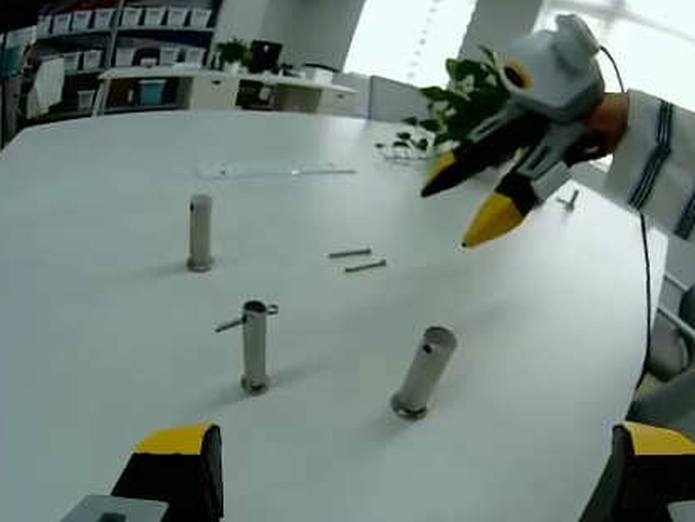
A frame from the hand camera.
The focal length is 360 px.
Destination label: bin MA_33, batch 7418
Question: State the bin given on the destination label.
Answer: The bin is MA_33.

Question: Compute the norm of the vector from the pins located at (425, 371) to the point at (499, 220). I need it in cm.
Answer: 12.2 centimeters.

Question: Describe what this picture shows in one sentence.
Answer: A person's hand holds a gripper with yellow-tipped fingers over a white table with upright metal pins and smaller cotter pins on it, with shelves and a plant in the background.

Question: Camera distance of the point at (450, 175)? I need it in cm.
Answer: 29.2 centimeters.

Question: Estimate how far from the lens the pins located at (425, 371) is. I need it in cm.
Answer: 19.4 centimeters.

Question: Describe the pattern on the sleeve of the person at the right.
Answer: Dark stripes on white

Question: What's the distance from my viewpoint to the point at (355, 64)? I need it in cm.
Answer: 376.6 centimeters.

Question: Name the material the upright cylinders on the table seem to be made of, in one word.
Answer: Metal

